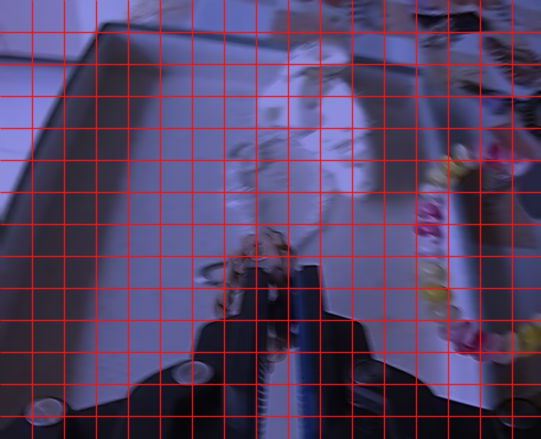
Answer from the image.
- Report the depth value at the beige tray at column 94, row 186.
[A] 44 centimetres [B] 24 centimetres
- [B] 24 centimetres
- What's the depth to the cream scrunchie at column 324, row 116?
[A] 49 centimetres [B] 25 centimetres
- [B] 25 centimetres
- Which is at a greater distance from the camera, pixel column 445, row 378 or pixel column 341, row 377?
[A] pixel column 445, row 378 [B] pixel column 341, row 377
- [A] pixel column 445, row 378
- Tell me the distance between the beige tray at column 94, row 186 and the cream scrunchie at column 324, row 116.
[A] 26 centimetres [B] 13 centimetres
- [B] 13 centimetres
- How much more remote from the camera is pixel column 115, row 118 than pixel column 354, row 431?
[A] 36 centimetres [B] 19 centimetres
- [B] 19 centimetres
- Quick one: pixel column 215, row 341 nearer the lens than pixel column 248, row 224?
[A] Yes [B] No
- [A] Yes
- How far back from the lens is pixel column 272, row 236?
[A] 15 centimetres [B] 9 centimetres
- [A] 15 centimetres
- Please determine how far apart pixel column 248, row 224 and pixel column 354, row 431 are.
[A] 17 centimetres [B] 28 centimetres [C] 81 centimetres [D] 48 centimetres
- [A] 17 centimetres
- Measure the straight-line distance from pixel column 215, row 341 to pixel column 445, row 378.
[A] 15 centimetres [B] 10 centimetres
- [A] 15 centimetres
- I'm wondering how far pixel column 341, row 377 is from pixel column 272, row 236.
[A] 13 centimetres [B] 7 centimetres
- [B] 7 centimetres
